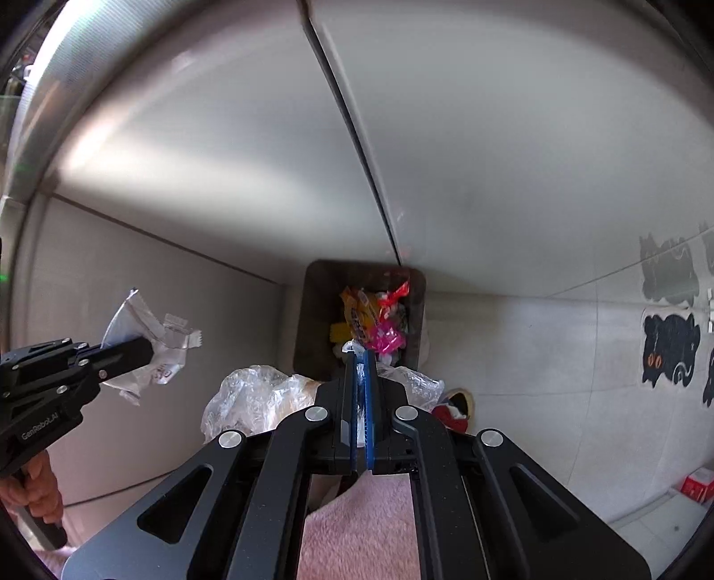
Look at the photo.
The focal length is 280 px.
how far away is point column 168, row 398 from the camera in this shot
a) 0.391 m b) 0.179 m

a

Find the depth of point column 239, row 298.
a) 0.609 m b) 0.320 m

a

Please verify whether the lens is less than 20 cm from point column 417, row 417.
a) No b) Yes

b

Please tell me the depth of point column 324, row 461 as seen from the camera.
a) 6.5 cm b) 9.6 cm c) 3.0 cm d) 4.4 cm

a

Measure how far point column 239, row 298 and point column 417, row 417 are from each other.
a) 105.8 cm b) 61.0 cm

b

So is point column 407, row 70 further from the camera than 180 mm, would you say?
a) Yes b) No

b

